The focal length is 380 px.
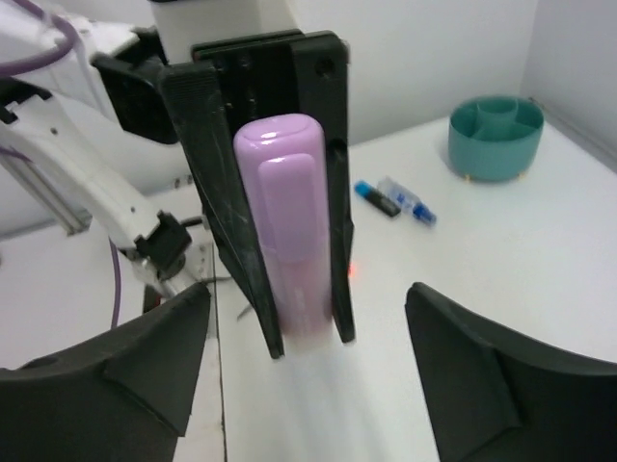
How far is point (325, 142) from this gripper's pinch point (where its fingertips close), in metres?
0.07

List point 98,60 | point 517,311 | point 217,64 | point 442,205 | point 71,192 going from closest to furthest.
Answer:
1. point 217,64
2. point 98,60
3. point 71,192
4. point 517,311
5. point 442,205

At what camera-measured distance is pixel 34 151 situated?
16.07 inches

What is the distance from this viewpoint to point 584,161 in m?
0.66

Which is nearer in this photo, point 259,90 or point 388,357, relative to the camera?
point 259,90

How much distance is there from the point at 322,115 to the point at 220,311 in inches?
19.40

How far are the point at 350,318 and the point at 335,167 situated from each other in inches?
2.57

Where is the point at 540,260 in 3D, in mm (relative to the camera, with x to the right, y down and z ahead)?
(328, 38, 543)

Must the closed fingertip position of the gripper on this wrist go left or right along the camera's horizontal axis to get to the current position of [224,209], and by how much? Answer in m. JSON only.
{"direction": "left", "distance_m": 0.036}

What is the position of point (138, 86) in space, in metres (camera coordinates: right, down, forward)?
(-0.120, -0.101, 0.258)

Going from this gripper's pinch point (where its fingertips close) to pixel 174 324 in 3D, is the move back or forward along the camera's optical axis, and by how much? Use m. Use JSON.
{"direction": "back", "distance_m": 0.039}

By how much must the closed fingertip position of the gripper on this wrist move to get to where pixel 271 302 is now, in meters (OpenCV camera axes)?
(-0.015, 0.005, 0.008)

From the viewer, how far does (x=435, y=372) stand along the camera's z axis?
0.382 feet

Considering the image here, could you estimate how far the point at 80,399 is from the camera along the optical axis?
2.57 inches

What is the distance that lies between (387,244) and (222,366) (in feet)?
1.03

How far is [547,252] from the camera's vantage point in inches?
21.61

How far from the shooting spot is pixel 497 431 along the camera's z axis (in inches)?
3.07

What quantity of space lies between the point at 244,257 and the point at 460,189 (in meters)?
0.59

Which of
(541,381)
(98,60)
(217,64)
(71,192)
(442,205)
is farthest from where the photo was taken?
(442,205)

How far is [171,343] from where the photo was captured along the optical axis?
0.348 ft

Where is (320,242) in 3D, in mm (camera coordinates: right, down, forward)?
(2, 3, 126)

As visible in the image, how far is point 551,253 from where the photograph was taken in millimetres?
546

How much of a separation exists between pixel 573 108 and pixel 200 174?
86.0 cm

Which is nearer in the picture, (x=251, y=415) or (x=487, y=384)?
(x=487, y=384)

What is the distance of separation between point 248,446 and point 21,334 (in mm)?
464

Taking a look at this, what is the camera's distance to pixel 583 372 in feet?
0.20

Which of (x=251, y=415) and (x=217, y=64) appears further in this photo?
(x=251, y=415)
